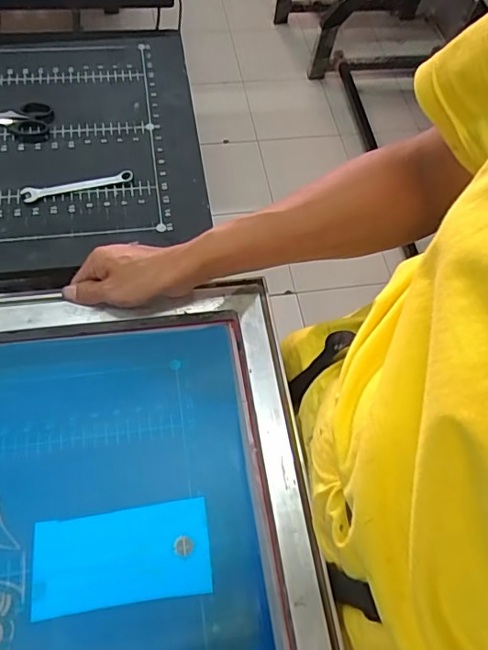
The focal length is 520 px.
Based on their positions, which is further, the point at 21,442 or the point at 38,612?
the point at 21,442

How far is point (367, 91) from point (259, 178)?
0.611m

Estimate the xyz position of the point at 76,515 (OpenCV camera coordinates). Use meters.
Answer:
(-0.142, 0.159, 0.445)

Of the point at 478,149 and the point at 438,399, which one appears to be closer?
the point at 438,399

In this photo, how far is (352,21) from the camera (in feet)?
6.762

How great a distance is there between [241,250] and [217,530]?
0.793 feet

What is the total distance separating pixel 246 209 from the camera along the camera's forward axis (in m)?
1.805

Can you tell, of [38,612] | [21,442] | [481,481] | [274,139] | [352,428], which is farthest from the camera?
[274,139]

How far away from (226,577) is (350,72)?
6.783 feet

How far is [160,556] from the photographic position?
44.1 centimetres

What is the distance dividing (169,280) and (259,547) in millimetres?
239

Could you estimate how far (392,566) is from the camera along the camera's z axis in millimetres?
286

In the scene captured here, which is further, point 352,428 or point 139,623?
point 139,623

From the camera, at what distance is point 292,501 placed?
1.468 feet

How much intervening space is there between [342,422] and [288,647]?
210 mm

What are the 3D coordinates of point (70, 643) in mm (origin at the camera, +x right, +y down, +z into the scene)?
(-133, 240, 410)

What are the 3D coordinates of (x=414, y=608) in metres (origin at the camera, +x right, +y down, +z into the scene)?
(0.085, 0.141, 0.279)

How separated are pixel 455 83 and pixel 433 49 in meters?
2.367

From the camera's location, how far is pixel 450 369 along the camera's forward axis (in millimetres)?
243

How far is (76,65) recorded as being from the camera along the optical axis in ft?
2.244

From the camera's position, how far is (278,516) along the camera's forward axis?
17.46 inches

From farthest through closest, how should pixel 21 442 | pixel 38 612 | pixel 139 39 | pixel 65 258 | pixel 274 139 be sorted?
1. pixel 274 139
2. pixel 139 39
3. pixel 65 258
4. pixel 21 442
5. pixel 38 612

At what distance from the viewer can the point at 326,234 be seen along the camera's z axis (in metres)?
0.460
